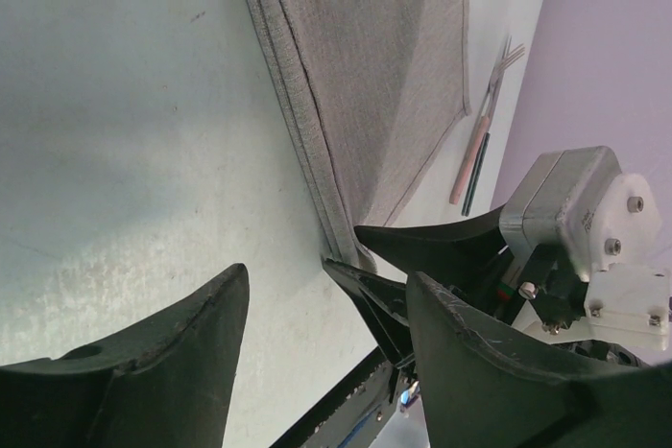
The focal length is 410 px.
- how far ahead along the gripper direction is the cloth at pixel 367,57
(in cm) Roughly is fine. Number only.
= 16
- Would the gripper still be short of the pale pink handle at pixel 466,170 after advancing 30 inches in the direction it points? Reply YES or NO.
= NO
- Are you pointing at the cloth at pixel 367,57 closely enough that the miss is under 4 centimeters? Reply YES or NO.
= YES
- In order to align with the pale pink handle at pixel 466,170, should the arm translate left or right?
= right
